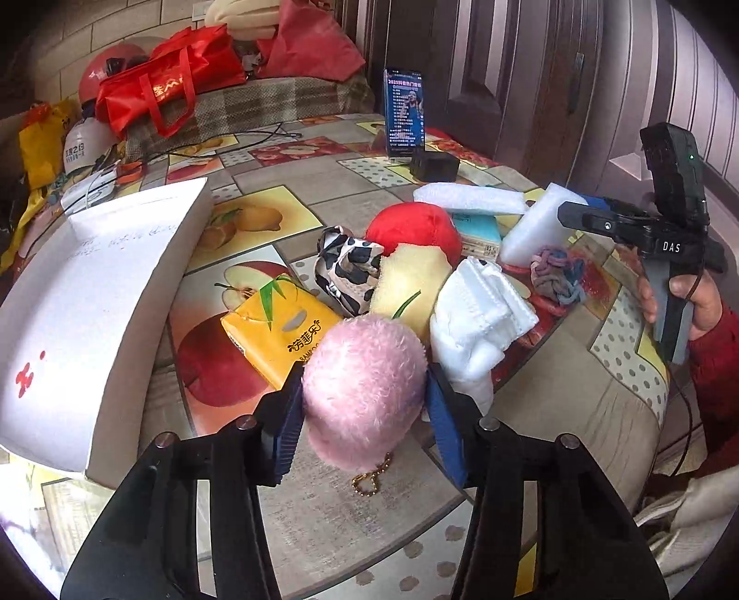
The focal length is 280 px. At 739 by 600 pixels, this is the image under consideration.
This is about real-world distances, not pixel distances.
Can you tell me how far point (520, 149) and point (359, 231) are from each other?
2.108ft

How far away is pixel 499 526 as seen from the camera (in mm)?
41

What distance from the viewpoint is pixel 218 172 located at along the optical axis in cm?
37.5

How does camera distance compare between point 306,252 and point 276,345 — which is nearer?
point 276,345

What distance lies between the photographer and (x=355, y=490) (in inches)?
4.65

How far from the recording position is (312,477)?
121mm

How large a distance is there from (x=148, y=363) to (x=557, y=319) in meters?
0.311

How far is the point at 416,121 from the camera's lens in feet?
1.325

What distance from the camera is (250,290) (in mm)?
203

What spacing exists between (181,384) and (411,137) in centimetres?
46.6

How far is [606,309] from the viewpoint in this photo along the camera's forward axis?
0.219m

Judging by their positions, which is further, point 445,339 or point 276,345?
point 276,345

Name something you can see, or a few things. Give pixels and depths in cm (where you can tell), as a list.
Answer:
- pink pompom [365,383]: 9.5 cm
- white box [83,296]

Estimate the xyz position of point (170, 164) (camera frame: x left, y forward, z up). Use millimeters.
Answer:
(398, 427, 280)

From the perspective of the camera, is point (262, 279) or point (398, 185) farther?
point (398, 185)

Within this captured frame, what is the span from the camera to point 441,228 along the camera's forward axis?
0.174m

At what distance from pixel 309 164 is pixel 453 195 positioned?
0.889 ft

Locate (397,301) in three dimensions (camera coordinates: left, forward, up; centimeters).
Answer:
(-1.5, 13.4, 0.0)
